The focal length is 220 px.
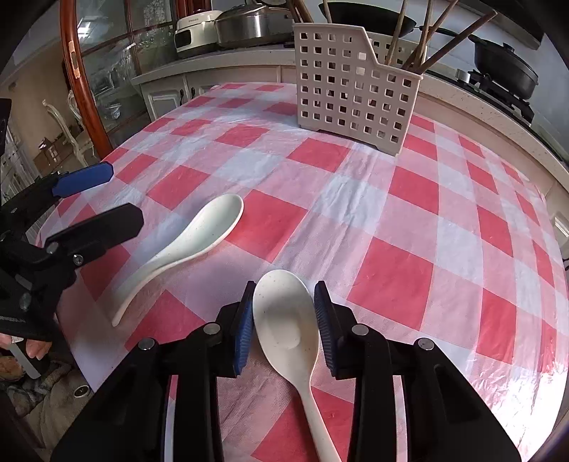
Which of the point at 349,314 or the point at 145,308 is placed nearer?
the point at 349,314

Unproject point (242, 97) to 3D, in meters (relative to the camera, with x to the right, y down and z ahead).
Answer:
(-0.091, -0.288, 0.388)

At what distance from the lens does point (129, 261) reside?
156 mm

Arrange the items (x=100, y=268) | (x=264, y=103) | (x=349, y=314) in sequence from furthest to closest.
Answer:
(x=264, y=103) → (x=100, y=268) → (x=349, y=314)

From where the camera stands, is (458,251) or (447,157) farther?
(447,157)

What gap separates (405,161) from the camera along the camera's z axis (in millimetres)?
227

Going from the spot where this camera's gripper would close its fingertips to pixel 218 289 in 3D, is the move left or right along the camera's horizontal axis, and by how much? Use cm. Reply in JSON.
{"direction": "left", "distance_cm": 4.6}

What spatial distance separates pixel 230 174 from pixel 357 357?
0.659ft

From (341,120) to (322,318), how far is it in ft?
0.778

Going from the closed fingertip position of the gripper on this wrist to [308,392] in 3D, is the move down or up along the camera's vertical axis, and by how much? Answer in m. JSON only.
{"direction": "down", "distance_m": 0.050}

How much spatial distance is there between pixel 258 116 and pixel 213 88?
0.359 meters

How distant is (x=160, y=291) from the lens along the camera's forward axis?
139 millimetres

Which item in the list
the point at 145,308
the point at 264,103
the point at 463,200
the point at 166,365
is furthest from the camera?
the point at 264,103

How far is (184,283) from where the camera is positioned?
143mm

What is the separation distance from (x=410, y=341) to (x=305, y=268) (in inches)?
3.46

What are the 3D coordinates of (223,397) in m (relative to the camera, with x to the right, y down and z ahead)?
(-0.035, 0.093, 0.097)

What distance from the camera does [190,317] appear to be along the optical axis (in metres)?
0.129

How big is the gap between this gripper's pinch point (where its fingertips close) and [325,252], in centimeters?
4.4

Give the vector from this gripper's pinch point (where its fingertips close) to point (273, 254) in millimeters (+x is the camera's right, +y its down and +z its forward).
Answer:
(-10, -23, 27)

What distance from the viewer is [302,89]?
0.231m

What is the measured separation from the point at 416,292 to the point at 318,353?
81mm

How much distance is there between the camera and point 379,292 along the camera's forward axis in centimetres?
13.4

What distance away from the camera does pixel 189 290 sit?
0.460ft

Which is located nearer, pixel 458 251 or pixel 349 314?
pixel 349 314

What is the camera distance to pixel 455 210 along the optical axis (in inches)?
7.00

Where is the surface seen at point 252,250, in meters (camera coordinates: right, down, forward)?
(-0.024, 0.011, 0.159)

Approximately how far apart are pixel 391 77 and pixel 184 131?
30.6cm
